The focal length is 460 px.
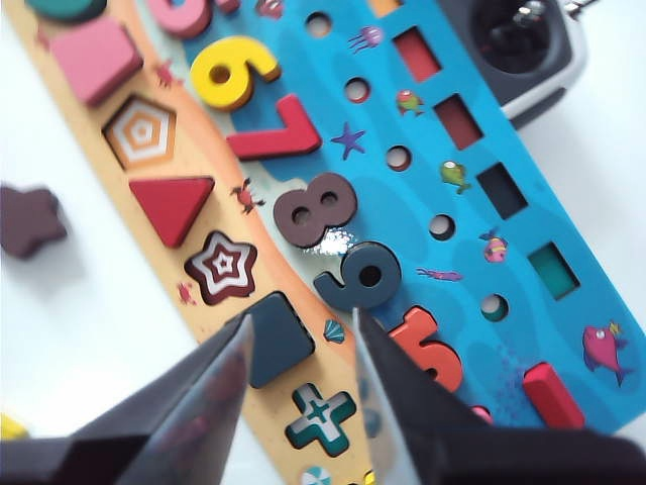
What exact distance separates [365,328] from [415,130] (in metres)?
0.14

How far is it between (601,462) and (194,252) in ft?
0.68

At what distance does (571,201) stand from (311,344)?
182mm

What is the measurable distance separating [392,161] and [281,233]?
0.215ft

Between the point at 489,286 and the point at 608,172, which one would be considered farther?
the point at 608,172

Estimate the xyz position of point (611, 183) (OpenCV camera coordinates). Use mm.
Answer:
(176, -36, 287)

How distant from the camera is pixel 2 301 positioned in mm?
219

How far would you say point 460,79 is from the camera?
0.22m

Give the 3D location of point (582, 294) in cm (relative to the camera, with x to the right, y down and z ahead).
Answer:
(12.3, 2.6, 22.3)

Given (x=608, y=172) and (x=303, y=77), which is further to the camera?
(x=608, y=172)

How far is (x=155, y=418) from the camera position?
0.07 m

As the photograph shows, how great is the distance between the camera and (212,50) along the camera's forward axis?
8.69 inches

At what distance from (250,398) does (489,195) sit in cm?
15.2

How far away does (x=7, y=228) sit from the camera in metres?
0.21

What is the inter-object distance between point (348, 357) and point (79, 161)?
166 mm

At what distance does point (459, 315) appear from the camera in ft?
0.73

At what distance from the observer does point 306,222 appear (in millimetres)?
221

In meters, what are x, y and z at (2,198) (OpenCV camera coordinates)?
(-0.151, -0.020, 0.213)

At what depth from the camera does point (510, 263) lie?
0.22 m

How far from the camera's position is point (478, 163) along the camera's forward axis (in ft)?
0.73
